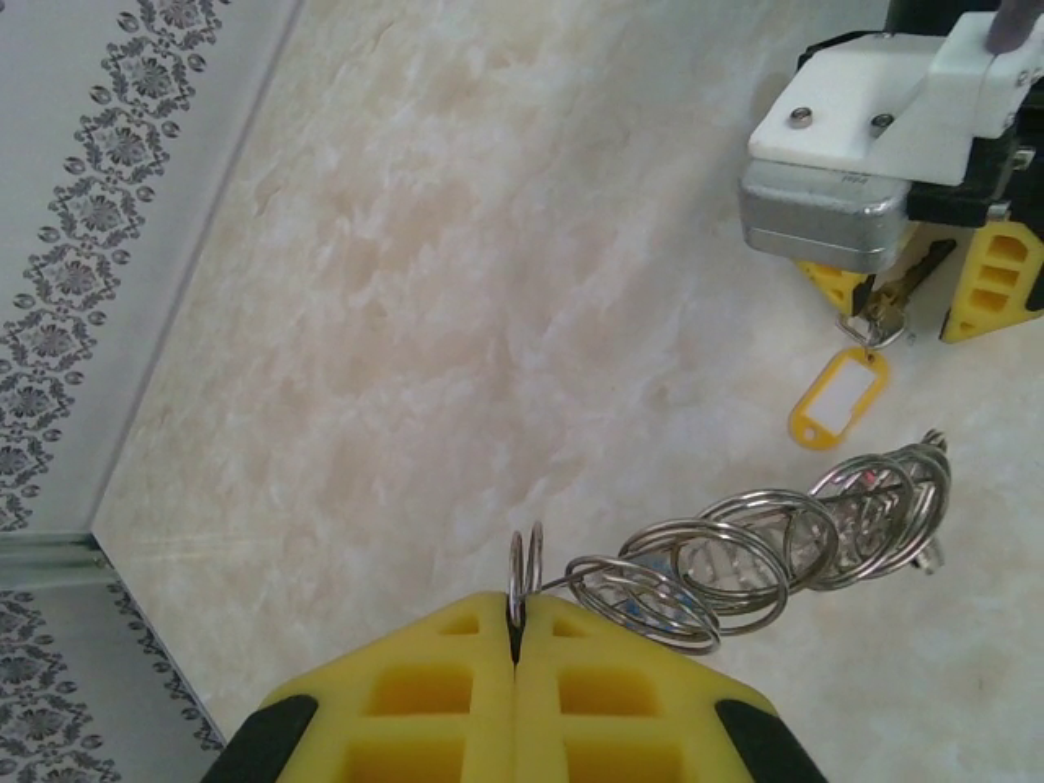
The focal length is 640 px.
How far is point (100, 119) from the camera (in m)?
0.507
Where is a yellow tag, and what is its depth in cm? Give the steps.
Location: (853, 379)
Opposite edges: (802, 444), (874, 353)
Apparent size = √((874 − 802)² + (444 − 353)²) = 116 px
True size ≈ 4.8 cm
Depth = focal length × true size ÷ apparent size = 640 × 4.8 ÷ 116 = 26.5 cm
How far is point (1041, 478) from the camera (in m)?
0.233
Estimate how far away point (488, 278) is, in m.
0.387
